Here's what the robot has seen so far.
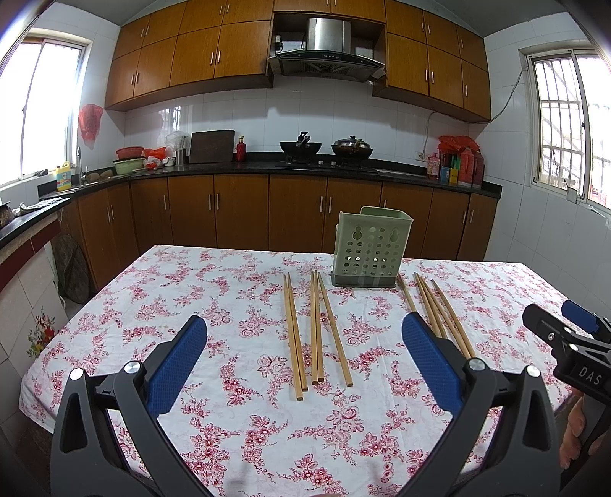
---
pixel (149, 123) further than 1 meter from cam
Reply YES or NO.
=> YES
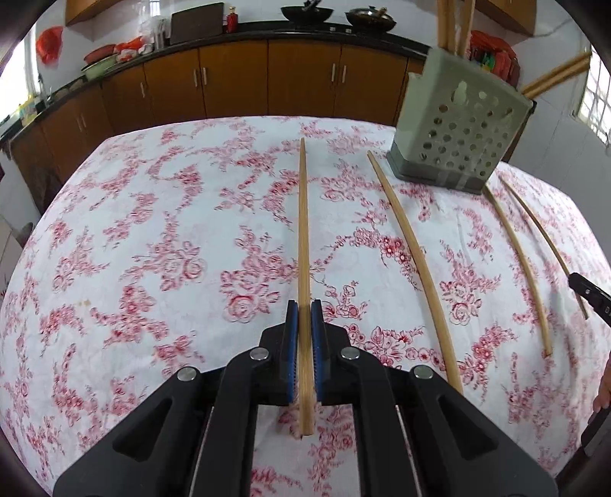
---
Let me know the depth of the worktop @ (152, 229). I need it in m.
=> 0.161 meters
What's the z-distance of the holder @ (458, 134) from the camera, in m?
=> 0.172 meters
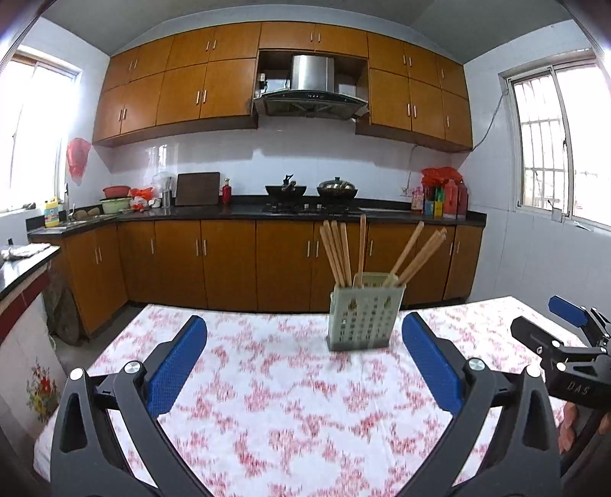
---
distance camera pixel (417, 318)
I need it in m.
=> 0.099 meters
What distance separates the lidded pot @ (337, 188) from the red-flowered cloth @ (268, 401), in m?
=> 1.573 meters
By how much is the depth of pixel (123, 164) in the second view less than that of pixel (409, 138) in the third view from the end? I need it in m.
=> 1.653 meters
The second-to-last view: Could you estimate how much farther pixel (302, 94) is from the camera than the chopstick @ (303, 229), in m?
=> 0.939 meters
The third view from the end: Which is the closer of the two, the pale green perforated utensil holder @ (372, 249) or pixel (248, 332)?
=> Pixel (248, 332)
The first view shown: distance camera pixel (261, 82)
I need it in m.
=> 1.539 meters
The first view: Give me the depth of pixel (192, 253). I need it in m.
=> 0.521 meters
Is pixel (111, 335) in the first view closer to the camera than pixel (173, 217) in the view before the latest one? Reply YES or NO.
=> NO
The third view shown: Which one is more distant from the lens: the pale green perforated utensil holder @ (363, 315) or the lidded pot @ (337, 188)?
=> The lidded pot
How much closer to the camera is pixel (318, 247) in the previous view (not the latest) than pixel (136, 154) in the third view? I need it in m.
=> 1.624 meters
